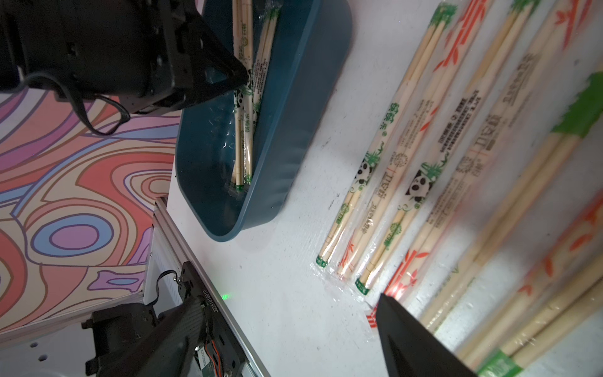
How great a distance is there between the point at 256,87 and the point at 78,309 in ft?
2.077

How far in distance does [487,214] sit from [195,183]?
0.292 meters

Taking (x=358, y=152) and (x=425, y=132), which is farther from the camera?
(x=358, y=152)

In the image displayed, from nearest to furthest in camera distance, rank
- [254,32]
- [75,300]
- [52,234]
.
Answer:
[254,32] < [52,234] < [75,300]

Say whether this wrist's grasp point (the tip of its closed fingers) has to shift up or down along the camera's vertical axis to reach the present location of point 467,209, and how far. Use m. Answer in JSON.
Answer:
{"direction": "up", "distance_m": 0.039}

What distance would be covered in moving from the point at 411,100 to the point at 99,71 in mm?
206

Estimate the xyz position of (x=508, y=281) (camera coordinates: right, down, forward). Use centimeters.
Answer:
(12.3, 4.9, 11.9)

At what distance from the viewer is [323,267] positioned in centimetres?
20.0

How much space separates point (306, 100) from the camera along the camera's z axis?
0.170 m

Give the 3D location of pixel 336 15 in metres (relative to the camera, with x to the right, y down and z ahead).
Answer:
(0.031, -0.115, 0.150)

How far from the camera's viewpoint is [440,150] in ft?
0.460

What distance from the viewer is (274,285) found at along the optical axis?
0.806ft

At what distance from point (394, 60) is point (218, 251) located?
31.5 cm

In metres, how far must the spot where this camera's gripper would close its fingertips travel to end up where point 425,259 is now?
0.102

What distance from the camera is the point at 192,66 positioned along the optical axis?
0.156m

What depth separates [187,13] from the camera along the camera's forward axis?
5.92 inches

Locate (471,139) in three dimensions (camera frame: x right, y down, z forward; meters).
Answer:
(0.111, -0.028, 0.130)

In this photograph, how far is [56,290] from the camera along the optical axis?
0.445 meters

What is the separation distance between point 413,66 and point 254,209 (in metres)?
0.160

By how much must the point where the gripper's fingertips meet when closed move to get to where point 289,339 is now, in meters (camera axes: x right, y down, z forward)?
(-0.004, 0.103, 0.135)

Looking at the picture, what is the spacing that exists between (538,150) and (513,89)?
0.034 m

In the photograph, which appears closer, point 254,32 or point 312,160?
point 312,160

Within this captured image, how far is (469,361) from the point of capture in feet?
0.418

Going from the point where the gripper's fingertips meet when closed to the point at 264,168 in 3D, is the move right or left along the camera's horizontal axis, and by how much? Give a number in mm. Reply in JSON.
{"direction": "left", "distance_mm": 23}

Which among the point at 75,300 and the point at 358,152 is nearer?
the point at 358,152

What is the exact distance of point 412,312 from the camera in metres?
0.149

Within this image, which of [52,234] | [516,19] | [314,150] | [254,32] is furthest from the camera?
[52,234]
